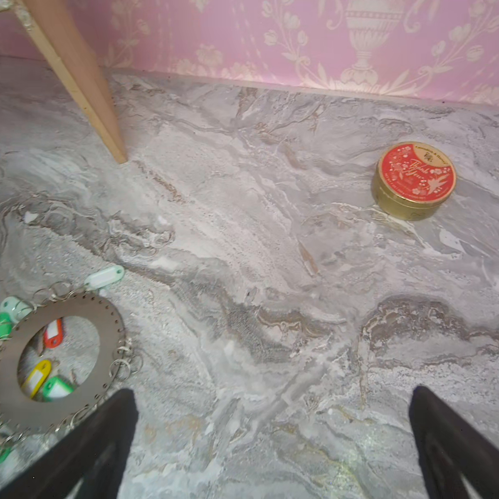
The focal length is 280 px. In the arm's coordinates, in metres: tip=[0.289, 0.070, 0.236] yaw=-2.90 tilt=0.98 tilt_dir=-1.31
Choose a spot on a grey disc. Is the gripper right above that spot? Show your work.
Grey disc: at (33, 416)
Spot straight below the gripper: (274, 409)
Error right in the picture ≈ -0.253 m
Error up in the picture ≈ -0.004 m
Picture right, in the arm's axes = (cos(yaw), sin(yaw)) = (cos(-2.90), sin(-2.90)) = (-0.971, -0.239)
Picture up, in the arm's axes = (-sin(yaw), cos(yaw)) = (0.239, -0.971)
Move = error right * picture right + error up * picture up = -0.253 * (-0.971, -0.239) + (-0.004) * (0.239, -0.971) = (0.245, 0.064) m
New position = tip + move = (0.289, 0.070) + (0.245, 0.064) = (0.534, 0.134) m
Length of the move = sqrt(0.245^2 + 0.064^2) = 0.253 m
Lined up (within 0.02 m)? 0.253 >= 0.02, so no
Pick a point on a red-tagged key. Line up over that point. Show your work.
Red-tagged key: at (52, 337)
Spot straight below the gripper: (274, 409)
Error right in the picture ≈ -0.263 m
Error up in the picture ≈ 0.072 m
Picture right, in the arm's axes = (cos(yaw), sin(yaw)) = (cos(-2.90), sin(-2.90)) = (-0.971, -0.239)
Picture up, in the arm's axes = (-sin(yaw), cos(yaw)) = (0.239, -0.971)
Move = error right * picture right + error up * picture up = -0.263 * (-0.971, -0.239) + 0.072 * (0.239, -0.971) = (0.273, -0.007) m
New position = tip + move = (0.289, 0.070) + (0.273, -0.007) = (0.562, 0.063) m
Length of the move = sqrt(0.273^2 + (-0.007)^2) = 0.273 m
Lined up before the move (within 0.02 m)? 0.273 >= 0.02, so no
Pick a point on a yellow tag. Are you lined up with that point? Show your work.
Yellow tag: at (41, 371)
Spot straight below the gripper: (274, 409)
Error right in the picture ≈ -0.263 m
Error up in the picture ≈ 0.037 m
Picture right, in the arm's axes = (cos(yaw), sin(yaw)) = (cos(-2.90), sin(-2.90)) = (-0.971, -0.239)
Picture up, in the arm's axes = (-sin(yaw), cos(yaw)) = (0.239, -0.971)
Move = error right * picture right + error up * picture up = -0.263 * (-0.971, -0.239) + 0.037 * (0.239, -0.971) = (0.264, 0.027) m
New position = tip + move = (0.289, 0.070) + (0.264, 0.027) = (0.553, 0.097) m
Length of the move = sqrt(0.264^2 + 0.027^2) = 0.265 m
Lined up (within 0.02 m)? 0.265 >= 0.02, so no
